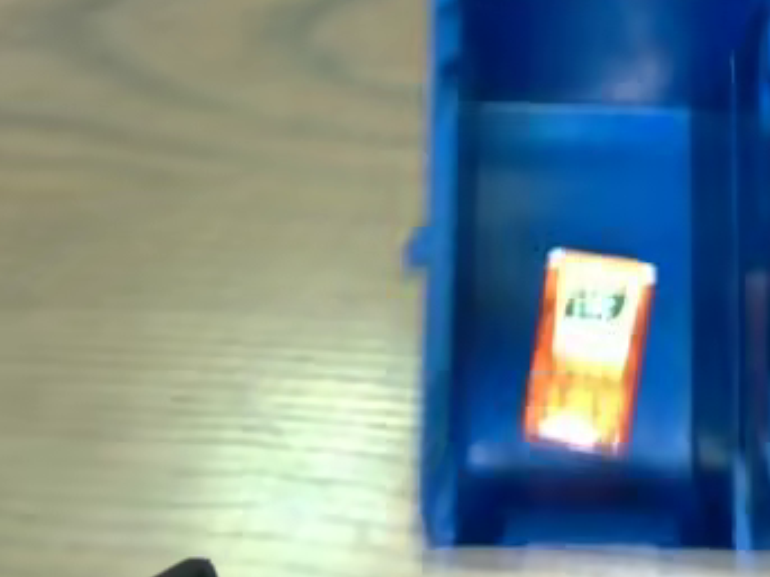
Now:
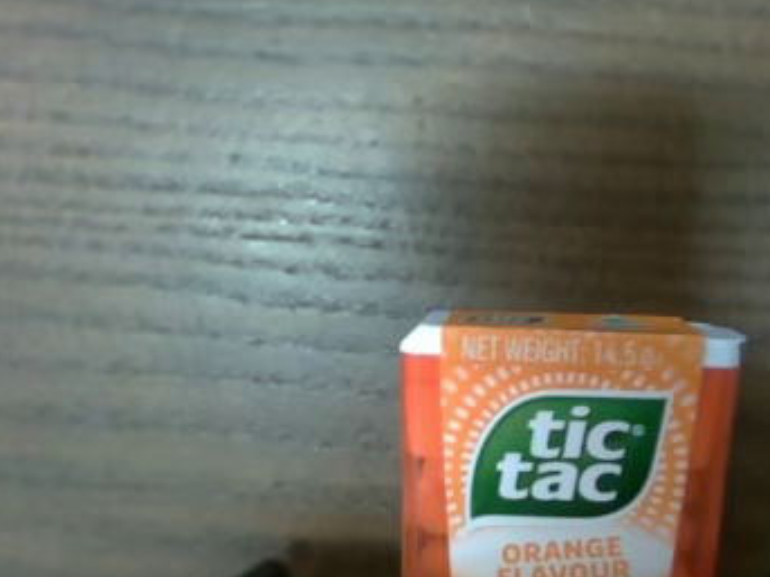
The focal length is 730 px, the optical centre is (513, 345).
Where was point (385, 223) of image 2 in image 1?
out of view
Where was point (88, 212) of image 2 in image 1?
out of view
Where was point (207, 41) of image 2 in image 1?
out of view
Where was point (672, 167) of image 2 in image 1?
out of view
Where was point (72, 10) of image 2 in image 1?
out of view
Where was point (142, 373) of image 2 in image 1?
out of view
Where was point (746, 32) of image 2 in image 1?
out of view
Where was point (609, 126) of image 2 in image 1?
out of view
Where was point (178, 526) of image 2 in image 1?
out of view
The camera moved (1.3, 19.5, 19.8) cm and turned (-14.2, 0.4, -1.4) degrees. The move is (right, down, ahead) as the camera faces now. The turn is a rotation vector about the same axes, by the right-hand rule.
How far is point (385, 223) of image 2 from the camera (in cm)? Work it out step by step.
In image 1: out of view, so can't triangulate
Estimated depth ≈ 9.0 cm
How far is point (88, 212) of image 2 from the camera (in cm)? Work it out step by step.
In image 1: out of view, so can't triangulate
Estimated depth ≈ 8.9 cm
